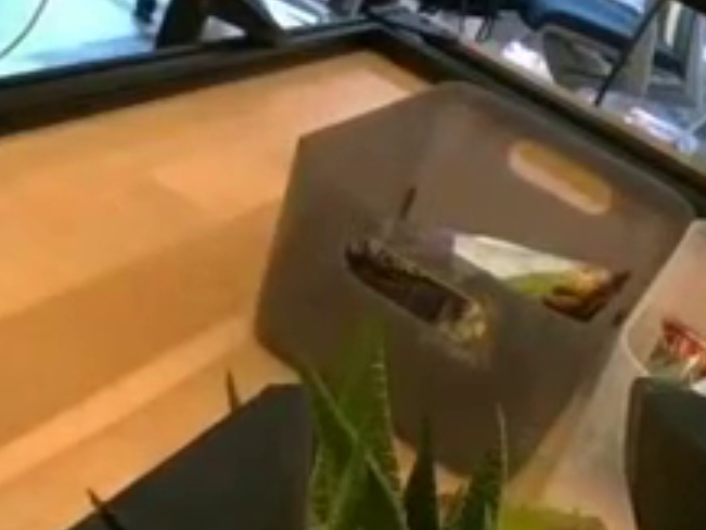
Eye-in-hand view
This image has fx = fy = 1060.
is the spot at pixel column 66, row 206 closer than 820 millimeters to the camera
Yes
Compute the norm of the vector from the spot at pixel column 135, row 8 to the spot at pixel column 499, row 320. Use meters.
About 3.17 meters.
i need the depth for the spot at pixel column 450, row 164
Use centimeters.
That's 56 centimeters.
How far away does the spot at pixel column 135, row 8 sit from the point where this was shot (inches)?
131 inches or so.
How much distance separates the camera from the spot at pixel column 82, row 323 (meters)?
Its depth is about 0.40 meters.
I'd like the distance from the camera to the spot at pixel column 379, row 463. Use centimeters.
Maybe 20 centimeters.
